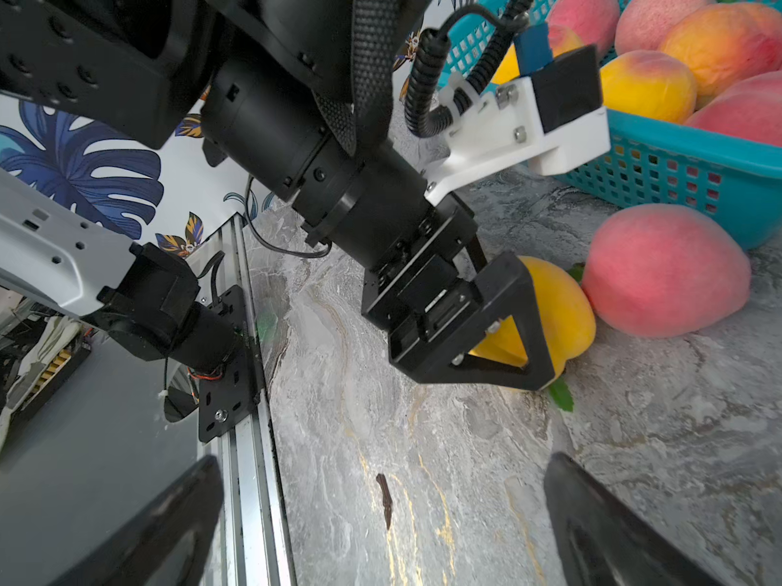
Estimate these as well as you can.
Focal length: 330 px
Input: lateral offset of the yellow-orange peach seen at <561, 314> from the gripper fingers?
Output: right by 9.9 cm
Input: How far is the yellow-orange peach seen at <561, 314> from where the picture was taken?
Output: 18.9 cm
